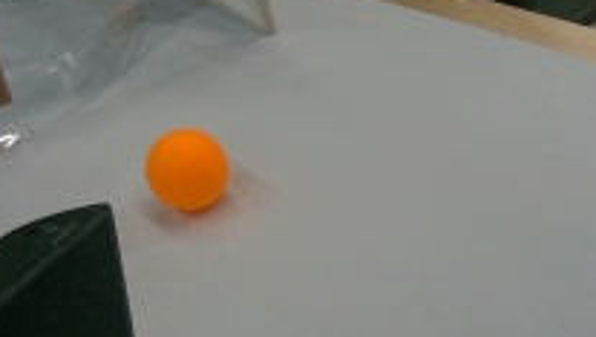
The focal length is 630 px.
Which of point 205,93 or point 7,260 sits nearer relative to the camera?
point 7,260

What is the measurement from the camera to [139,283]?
0.291 meters

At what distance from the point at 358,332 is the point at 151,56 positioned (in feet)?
1.055

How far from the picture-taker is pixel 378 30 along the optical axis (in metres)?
0.499

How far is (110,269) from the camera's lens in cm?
8.6

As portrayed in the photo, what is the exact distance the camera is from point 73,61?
50.3 cm

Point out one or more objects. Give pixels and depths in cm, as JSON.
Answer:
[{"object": "ball", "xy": [185, 168], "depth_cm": 31.2}]

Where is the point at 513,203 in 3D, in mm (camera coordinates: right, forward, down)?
(109, 304, 17)

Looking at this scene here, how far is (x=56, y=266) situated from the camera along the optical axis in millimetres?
75

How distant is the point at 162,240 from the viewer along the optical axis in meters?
0.314

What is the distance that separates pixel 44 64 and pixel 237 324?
0.321m

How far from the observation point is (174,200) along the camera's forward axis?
0.315 m

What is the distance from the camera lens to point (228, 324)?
0.862ft

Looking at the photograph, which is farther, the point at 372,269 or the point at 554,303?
the point at 372,269

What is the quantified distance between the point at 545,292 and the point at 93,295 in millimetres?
219

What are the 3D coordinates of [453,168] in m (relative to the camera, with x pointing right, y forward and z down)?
(0.085, 0.336, 0.000)

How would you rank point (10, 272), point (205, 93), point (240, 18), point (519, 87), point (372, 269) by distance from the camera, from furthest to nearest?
1. point (240, 18)
2. point (205, 93)
3. point (519, 87)
4. point (372, 269)
5. point (10, 272)

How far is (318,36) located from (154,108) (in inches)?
5.72
